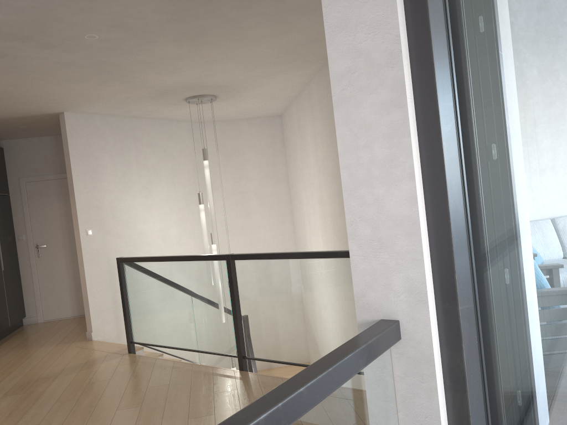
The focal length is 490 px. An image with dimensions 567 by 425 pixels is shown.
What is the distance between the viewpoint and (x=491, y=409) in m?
1.28

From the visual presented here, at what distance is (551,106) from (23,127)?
656cm

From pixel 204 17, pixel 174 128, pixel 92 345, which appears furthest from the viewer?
pixel 174 128

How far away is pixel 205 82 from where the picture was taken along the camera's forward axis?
16.6ft

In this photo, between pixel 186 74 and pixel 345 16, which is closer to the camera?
pixel 345 16

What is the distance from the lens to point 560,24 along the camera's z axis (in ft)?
3.66

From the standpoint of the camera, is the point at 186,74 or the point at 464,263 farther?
the point at 186,74

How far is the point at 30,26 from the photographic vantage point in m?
3.14

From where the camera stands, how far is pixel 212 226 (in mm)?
5704

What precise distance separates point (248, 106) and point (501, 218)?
18.8 ft

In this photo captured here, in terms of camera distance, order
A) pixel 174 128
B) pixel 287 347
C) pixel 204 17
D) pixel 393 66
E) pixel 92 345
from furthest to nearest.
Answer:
pixel 174 128 → pixel 92 345 → pixel 287 347 → pixel 204 17 → pixel 393 66

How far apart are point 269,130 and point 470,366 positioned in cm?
673

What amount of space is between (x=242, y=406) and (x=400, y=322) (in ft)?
8.36

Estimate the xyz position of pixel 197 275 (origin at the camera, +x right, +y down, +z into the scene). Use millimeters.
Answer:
(-775, 571, 4419)

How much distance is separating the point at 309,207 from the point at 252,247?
162 cm

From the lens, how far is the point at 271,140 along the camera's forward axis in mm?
7705

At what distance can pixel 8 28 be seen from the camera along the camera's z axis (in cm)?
312

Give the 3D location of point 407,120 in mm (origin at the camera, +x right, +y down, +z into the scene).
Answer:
(296, -218, 1170)

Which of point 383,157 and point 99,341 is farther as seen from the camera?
point 99,341

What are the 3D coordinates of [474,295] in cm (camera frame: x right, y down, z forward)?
(50, 22, 128)

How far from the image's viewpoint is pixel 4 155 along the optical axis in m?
7.10

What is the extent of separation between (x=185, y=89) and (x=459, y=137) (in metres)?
4.44

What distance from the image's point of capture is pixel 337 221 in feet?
16.9
